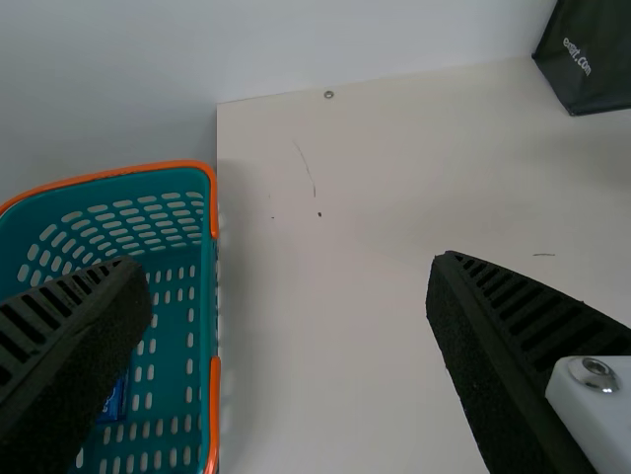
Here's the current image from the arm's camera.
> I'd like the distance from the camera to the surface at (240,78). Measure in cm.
Looks like 54.6 cm.
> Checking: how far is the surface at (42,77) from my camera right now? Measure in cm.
Depth: 50.4 cm.
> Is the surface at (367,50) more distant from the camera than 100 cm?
no
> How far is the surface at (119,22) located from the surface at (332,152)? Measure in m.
Close to 0.302 m.
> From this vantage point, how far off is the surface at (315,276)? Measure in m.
About 0.435 m from the camera.
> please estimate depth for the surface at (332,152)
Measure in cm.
Approximately 51.8 cm.
